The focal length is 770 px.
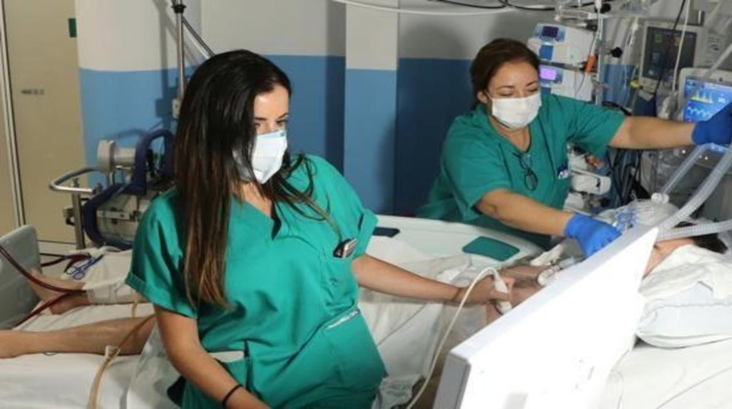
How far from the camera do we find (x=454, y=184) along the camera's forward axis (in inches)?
83.3

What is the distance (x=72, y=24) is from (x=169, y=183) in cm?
186

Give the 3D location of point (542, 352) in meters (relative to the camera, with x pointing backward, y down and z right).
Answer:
(-0.74, 0.14, 0.17)

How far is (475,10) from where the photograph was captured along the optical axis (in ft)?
10.6

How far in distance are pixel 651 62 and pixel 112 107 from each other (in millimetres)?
2126

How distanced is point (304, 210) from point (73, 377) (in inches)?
27.7

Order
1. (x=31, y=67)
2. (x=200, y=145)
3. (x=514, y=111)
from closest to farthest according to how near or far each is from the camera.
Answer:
(x=200, y=145)
(x=514, y=111)
(x=31, y=67)

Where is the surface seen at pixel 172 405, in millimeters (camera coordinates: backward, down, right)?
(-1626, 422, -406)

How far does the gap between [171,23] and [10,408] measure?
83.3 inches

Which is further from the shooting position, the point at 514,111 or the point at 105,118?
the point at 105,118

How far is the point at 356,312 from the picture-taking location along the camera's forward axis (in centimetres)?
158

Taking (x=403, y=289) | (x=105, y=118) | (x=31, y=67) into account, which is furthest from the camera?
(x=31, y=67)

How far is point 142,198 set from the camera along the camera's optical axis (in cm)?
235

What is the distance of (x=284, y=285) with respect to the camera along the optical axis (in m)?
1.41

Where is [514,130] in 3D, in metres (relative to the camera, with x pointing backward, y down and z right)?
(-2.18, -0.21, 0.42)

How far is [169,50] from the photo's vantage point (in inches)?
135

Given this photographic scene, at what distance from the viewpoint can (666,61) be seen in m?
2.53

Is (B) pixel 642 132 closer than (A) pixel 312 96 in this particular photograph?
Yes

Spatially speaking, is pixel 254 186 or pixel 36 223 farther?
pixel 36 223

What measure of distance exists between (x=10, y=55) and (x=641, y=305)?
3631 mm

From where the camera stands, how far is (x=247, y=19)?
3721 mm

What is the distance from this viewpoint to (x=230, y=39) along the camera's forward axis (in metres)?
3.75

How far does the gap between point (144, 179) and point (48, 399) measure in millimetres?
815
